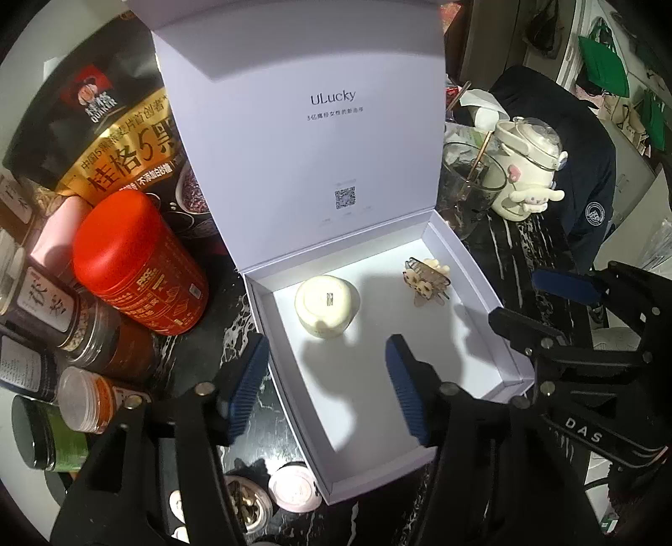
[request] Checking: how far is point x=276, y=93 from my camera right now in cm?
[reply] 12.7
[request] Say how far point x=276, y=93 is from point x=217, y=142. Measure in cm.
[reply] 4.7
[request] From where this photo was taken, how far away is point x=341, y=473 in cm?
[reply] 19.4
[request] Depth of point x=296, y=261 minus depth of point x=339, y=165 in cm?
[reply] 6.2
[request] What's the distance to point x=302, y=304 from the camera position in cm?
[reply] 22.4
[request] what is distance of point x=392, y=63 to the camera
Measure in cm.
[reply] 13.1
